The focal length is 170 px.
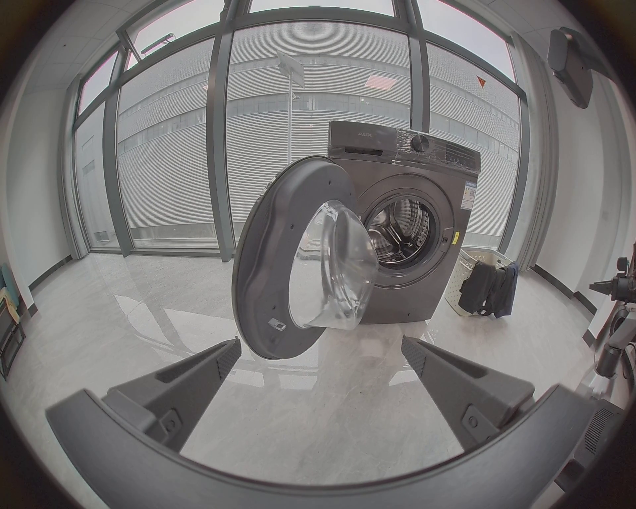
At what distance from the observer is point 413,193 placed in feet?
1.731

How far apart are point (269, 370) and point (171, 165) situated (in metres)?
1.713

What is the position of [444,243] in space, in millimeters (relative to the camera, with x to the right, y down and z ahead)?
(516, -46, 603)

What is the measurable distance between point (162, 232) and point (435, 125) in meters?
2.647

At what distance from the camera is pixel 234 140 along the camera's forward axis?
1079 mm

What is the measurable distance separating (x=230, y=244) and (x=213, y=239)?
0.665ft

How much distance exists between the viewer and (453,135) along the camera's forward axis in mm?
1013

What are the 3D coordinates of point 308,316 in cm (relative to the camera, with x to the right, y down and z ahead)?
(-1.6, 11.1, 29.8)

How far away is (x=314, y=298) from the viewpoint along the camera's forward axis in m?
0.281

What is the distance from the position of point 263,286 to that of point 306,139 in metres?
1.226

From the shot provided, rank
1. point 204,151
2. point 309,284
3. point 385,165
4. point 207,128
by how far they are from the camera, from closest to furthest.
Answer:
point 309,284 < point 385,165 < point 207,128 < point 204,151

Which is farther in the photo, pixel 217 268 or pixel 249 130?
pixel 217 268

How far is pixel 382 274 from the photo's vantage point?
66.7 centimetres

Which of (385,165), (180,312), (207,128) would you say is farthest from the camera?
(207,128)

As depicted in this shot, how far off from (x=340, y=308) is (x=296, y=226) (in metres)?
0.154

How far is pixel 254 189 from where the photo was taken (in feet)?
4.095

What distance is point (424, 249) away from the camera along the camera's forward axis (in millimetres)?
662

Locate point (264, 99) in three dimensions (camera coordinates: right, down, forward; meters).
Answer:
(-0.383, -1.123, 0.951)

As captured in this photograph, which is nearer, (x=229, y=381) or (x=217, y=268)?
(x=229, y=381)

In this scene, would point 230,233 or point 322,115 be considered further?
point 230,233

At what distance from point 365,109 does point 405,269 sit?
1.137 meters

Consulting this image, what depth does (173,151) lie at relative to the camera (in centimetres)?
105.9

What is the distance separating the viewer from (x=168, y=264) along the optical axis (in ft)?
4.117
